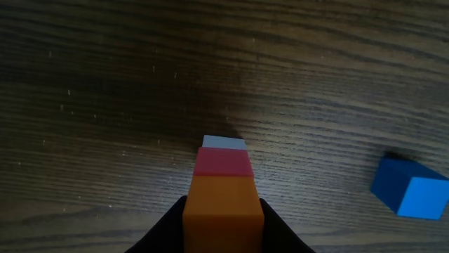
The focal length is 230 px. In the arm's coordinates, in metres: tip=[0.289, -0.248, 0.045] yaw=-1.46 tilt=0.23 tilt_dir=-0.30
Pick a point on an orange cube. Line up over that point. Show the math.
Orange cube: pixel (223, 200)
Spot straight below the gripper: (220, 211)
Gap right in the image: about 0.000 m
Gap up in the image: about 0.013 m
Image right, in the arm's axes = (cos(yaw), sin(yaw)) = (cos(-1.46), sin(-1.46)) = (0.111, -0.994)
Image up, in the arm's axes = (-sin(yaw), cos(yaw)) = (0.994, 0.111)
Move = gap right * image right + gap up * image up = 0.000 * (0.111, -0.994) + 0.013 * (0.994, 0.111) = (0.013, 0.001) m
Goal = tip + move = (0.289, -0.248) + (0.013, 0.001) = (0.302, -0.247) m
Length of the move = sqrt(0.013^2 + 0.001^2) = 0.013 m
Lined up to begin with (within 0.02 m)? 0.013 < 0.02, so yes
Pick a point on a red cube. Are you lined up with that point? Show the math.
Red cube: pixel (223, 162)
Spot straight below the gripper: (220, 211)
Gap right in the image: about 0.002 m
Gap up in the image: about 0.017 m
Image right, in the arm's axes = (cos(yaw), sin(yaw)) = (cos(-1.46), sin(-1.46)) = (0.111, -0.994)
Image up, in the arm's axes = (-sin(yaw), cos(yaw)) = (0.994, 0.111)
Move = gap right * image right + gap up * image up = 0.002 * (0.111, -0.994) + 0.017 * (0.994, 0.111) = (0.017, 0.000) m
Goal = tip + move = (0.289, -0.248) + (0.017, 0.000) = (0.306, -0.248) m
Length of the move = sqrt(0.017^2 + 0.000^2) = 0.017 m
Lined up (within 0.02 m)? 0.017 < 0.02, so yes
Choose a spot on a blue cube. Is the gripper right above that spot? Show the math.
Blue cube: pixel (410, 187)
Spot straight below the gripper: (220, 211)
Gap right in the image: about 0.109 m
Gap up in the image: about -0.007 m, after correcting for the viewing angle (in raw pixels, the point is above the landing spot)
Image right, in the arm's axes = (cos(yaw), sin(yaw)) = (cos(-1.46), sin(-1.46)) = (0.111, -0.994)
Image up, in the arm's axes = (-sin(yaw), cos(yaw)) = (0.994, 0.111)
Move = gap right * image right + gap up * image up = 0.109 * (0.111, -0.994) + (-0.007) * (0.994, 0.111) = (0.005, -0.109) m
Goal = tip + move = (0.289, -0.248) + (0.005, -0.109) = (0.294, -0.357) m
Length of the move = sqrt(0.005^2 + (-0.109)^2) = 0.109 m
Lined up (within 0.02 m)? 0.109 >= 0.02, so no
